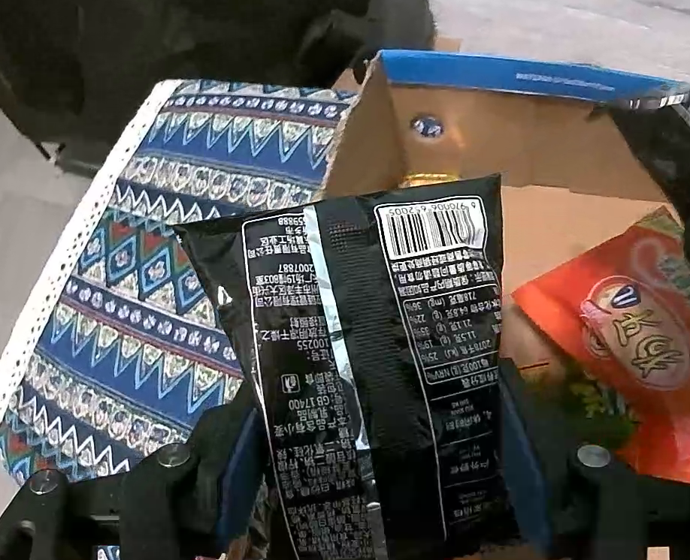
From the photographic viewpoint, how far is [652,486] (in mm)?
67

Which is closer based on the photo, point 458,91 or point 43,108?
point 458,91

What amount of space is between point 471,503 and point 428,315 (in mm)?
47

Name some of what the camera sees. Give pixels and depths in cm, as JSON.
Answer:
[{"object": "black snack packet", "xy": [377, 365], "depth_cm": 10.0}, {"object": "open cardboard box", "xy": [460, 132], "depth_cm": 28.3}, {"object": "orange-red snack bag", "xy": [648, 342], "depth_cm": 15.6}, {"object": "blue patterned cloth", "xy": [137, 282], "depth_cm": 34.0}]

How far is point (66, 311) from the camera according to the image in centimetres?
33.0

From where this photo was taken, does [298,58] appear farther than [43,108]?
Yes

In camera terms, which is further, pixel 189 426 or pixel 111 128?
pixel 111 128

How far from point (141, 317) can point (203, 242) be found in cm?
25.3

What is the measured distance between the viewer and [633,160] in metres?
0.254

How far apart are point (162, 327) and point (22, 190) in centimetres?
111.2

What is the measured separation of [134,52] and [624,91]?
0.487 meters

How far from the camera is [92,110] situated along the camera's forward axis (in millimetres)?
540

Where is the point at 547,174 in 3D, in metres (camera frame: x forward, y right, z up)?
(0.293, 0.140, 0.072)

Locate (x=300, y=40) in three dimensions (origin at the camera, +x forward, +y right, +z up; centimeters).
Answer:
(63.3, -7.4, 36.2)

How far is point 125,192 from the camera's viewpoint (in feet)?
1.221

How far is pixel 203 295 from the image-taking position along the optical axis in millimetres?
329

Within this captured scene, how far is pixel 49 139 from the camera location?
82.7 centimetres

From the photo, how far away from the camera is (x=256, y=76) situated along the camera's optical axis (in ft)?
1.887
